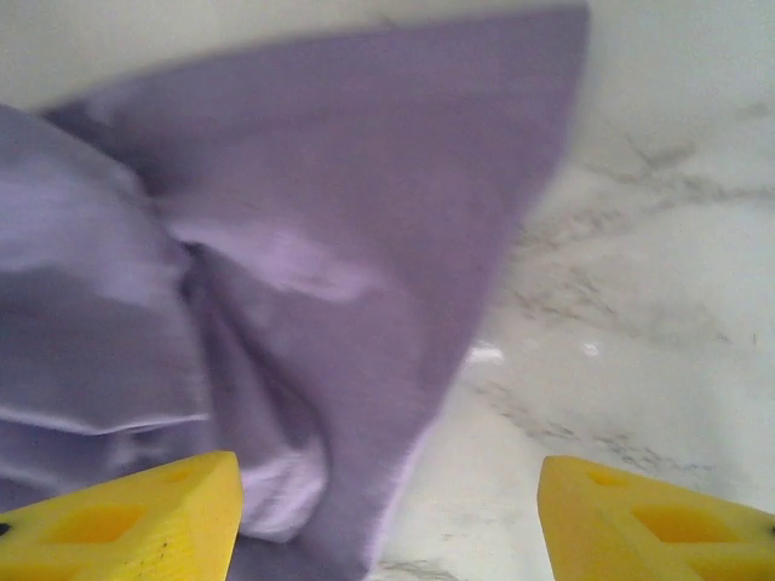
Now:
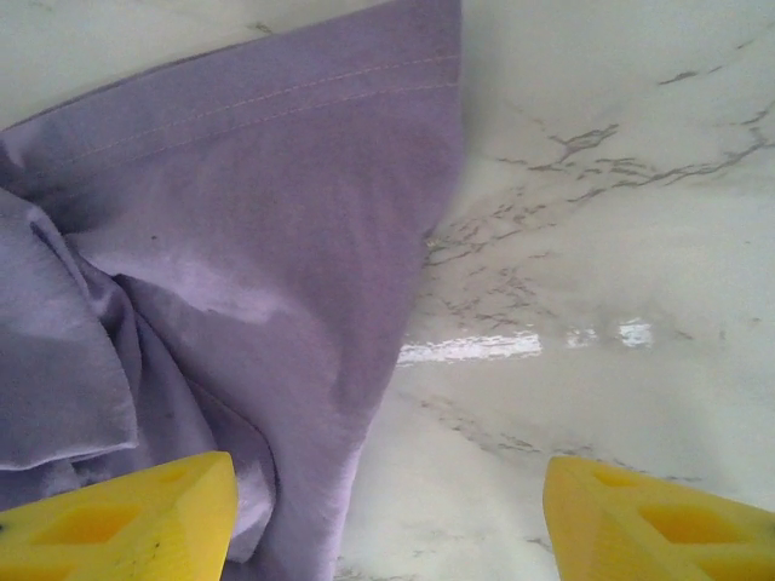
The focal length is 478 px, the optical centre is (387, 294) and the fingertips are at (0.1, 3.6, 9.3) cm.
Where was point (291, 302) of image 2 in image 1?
[387, 279]
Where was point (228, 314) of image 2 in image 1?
[306, 289]
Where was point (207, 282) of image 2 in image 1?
[297, 255]
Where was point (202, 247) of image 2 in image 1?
[299, 222]
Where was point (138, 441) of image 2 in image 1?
[211, 412]
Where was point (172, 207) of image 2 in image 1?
[271, 180]
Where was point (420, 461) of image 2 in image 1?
[467, 444]
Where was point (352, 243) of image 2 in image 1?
[453, 226]
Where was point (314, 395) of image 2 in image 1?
[391, 371]
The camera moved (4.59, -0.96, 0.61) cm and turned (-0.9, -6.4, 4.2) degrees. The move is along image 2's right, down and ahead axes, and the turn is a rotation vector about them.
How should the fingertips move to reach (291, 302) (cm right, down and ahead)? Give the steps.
Same point in image 1: (387, 279)
Lens distortion: small
Without the rotation = (387, 279) rotated by (0.9, 6.4, -4.2) degrees = (439, 269)
Shift in x = 439 - 291 = 148 px
Pixels from centre = 439 - 387 = 52 px
Depth = (focal length · move right - pixels from centre · move ahead) / shift = (478 · 4.59 - 52 · 0.61) / 148 = (2194.02 - 31.72) / 148 = 2162.3 / 148 = 14.6 cm
Right of the camera = (x - centre x) · depth / focal length = (291 - 387) · 14.6 / 478 = -2.9 cm
Down from the camera = (y - centre y) · depth / focal length = (302 - 294) · 14.6 / 478 = 0.2 cm
Offset = (right, down, depth) - fingertips = (-2.9, 0.2, 14.6) - (0.1, 3.6, 9.3) = (-3.0, -3.4, 5.3) cm
If I closed now, would that point be between the fingertips? no
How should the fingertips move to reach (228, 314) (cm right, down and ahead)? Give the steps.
Same point in image 1: (306, 289)
Lens distortion: small
Without the rotation = (306, 289) rotated by (0.9, 6.4, -4.2) degrees = (360, 286)
Shift in x = 360 - 228 = 132 px
Pixels from centre = 360 - 387 = -27 px
Depth = (focal length · move right - pixels from centre · move ahead) / shift = (478 · 4.59 - (-27) · 0.61) / 132 = (2194.02 - (-16.47)) / 132 = 2210.49 / 132 = 16.7 cm
Right of the camera = (x - centre x) · depth / focal length = (228 - 387) · 16.7 / 478 = -5.6 cm
Down from the camera = (y - centre y) · depth / focal length = (314 - 294) · 16.7 / 478 = 0.7 cm
Offset = (right, down, depth) - fingertips = (-5.6, 0.7, 16.7) - (0.1, 3.6, 9.3) = (-5.7, -2.9, 7.4) cm
If I closed now, would that point be between the fingertips? no
